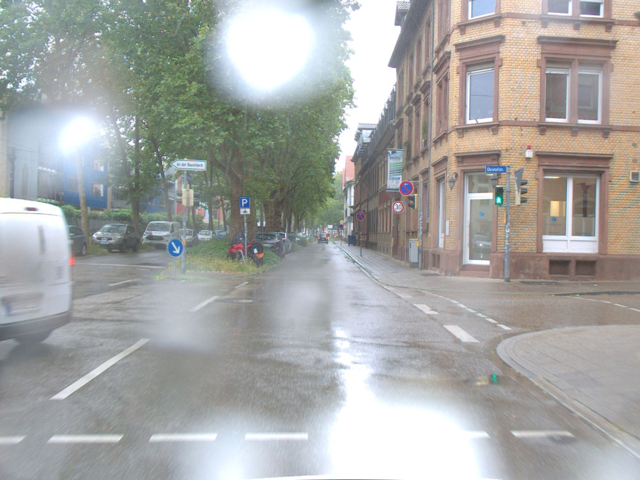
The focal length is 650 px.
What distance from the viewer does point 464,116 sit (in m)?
21.8

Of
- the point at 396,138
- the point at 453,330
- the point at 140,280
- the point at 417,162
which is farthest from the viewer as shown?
the point at 396,138

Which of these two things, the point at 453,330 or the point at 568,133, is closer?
the point at 453,330

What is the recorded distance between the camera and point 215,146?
2832 cm

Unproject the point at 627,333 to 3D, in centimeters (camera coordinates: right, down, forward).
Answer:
(452, 131, 933)

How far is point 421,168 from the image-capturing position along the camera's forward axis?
29.4 metres

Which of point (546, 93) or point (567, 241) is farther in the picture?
point (546, 93)

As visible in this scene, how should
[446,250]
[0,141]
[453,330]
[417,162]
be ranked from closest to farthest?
[453,330]
[446,250]
[417,162]
[0,141]

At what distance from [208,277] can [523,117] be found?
11765 mm

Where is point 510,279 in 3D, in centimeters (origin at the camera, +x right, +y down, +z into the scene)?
(600, 119, 2013)

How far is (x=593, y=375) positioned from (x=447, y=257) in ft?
50.7

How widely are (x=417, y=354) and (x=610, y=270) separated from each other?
15.2 m

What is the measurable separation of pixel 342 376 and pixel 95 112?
35.9 meters

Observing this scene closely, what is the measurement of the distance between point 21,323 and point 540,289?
15.0m

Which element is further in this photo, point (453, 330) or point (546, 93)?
point (546, 93)

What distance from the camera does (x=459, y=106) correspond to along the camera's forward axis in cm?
2181

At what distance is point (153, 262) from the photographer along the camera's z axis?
21.8m

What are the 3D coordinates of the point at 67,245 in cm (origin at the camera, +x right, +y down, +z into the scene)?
(-304, 6, 791)

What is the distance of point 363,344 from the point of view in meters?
8.71

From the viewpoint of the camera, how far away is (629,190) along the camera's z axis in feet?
68.8

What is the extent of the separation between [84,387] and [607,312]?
9.97 metres

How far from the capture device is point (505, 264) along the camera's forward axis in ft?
67.4

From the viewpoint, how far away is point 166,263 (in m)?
21.7
